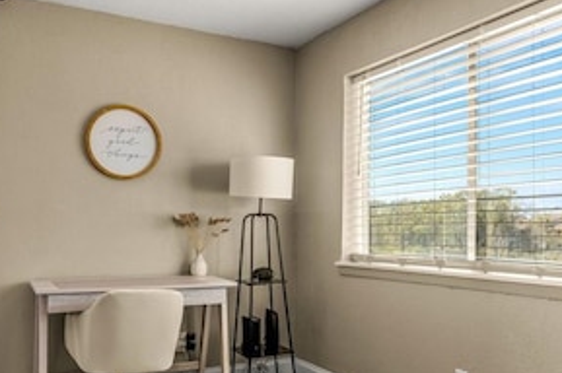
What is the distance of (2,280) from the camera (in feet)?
11.1

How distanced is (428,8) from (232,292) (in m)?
2.20

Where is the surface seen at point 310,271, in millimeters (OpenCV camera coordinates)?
(208, 603, 4051)

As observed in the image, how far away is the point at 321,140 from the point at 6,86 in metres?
1.96

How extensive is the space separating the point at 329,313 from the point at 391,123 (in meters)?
1.31

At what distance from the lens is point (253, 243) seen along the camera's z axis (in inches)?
163

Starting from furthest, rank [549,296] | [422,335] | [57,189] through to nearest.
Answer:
[57,189] → [422,335] → [549,296]

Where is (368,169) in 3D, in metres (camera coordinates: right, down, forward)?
(0.55, -0.09, 3.66)

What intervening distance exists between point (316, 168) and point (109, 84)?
1.44 meters

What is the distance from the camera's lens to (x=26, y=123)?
139 inches

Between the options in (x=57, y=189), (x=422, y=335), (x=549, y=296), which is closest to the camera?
(x=549, y=296)

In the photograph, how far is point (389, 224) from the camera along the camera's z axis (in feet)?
11.2

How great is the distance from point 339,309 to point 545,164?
5.64ft

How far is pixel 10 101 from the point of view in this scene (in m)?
3.49

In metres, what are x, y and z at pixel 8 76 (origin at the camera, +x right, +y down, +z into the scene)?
(-1.57, -0.62, 3.50)

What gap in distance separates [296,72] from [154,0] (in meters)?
1.22

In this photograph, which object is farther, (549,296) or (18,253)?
(18,253)

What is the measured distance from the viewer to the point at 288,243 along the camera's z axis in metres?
4.26

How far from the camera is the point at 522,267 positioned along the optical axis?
98.7 inches

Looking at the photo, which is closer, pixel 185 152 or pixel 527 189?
pixel 527 189

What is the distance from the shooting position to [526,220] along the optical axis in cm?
252

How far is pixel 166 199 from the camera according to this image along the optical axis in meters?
3.88
